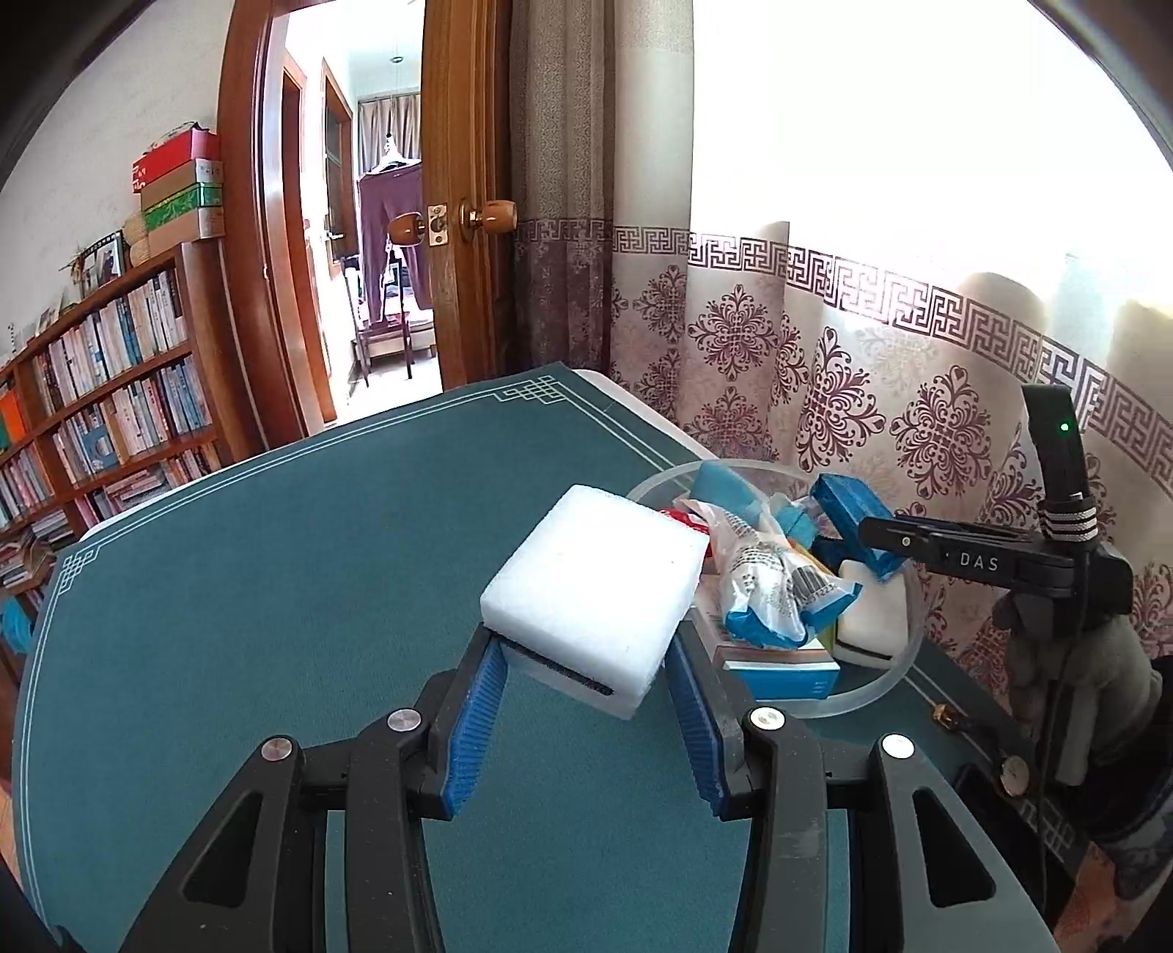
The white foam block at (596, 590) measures 0.045 m across.
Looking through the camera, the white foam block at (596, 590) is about 0.108 m away.
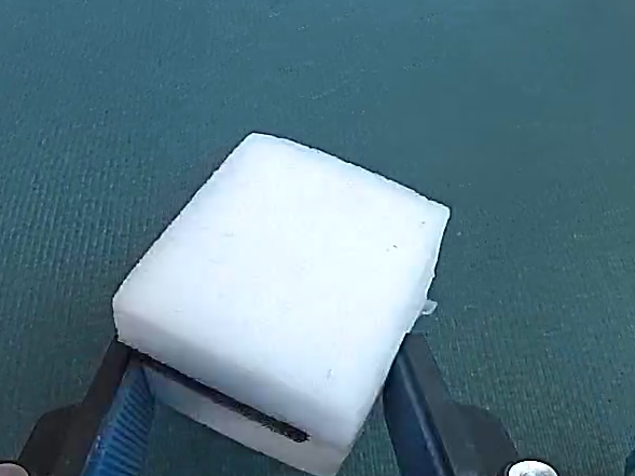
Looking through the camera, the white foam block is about 0.109 m away.
